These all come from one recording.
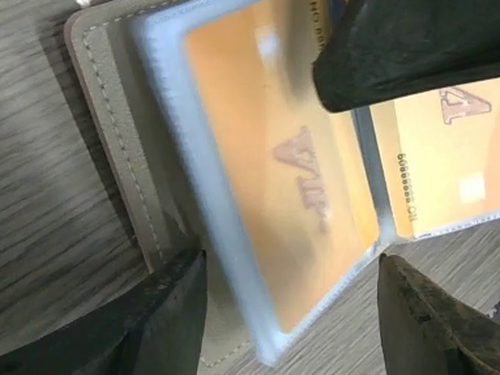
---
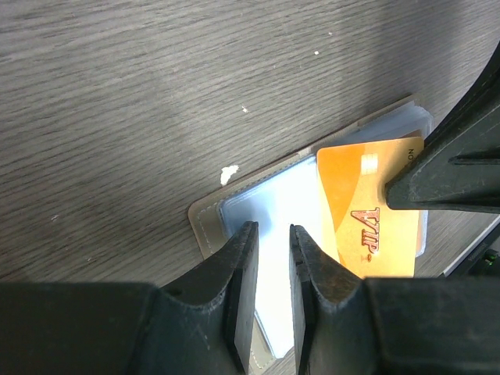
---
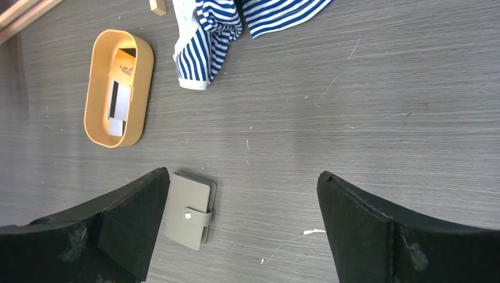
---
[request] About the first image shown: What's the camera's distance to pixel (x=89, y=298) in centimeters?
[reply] 14.1 centimetres from the camera.
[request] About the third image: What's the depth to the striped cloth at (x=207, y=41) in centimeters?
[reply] Roughly 32.1 centimetres.
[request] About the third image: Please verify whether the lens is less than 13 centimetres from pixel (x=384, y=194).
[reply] no
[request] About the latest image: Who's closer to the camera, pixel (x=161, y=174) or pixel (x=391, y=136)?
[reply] Pixel (x=161, y=174) is in front.
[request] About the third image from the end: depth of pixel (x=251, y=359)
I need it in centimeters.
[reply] I'd say 17.7 centimetres.
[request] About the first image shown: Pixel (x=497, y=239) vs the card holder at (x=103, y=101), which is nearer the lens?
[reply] The card holder at (x=103, y=101) sits closer.
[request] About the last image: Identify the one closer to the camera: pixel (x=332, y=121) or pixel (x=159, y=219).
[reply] Pixel (x=159, y=219).
